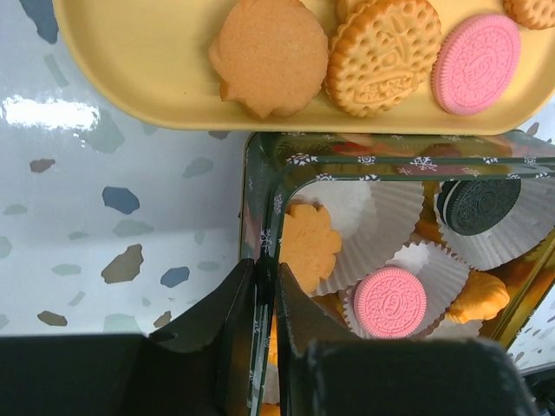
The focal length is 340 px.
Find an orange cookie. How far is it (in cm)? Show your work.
Pixel: (269, 51)
Edges: (209, 58), (327, 58)
Size in pixels = 327 - 209 = 118 px
Physical size ~ 4.2 cm
Distance = focal length * physical size / size in pixels = 340 * 4.2 / 118 = 12.1 cm
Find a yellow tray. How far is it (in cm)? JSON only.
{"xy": [141, 49], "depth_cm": 11.6}
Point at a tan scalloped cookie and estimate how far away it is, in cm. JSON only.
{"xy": [388, 42], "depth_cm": 12.6}
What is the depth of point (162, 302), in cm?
18.1
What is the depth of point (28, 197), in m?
0.13
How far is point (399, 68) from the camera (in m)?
0.14
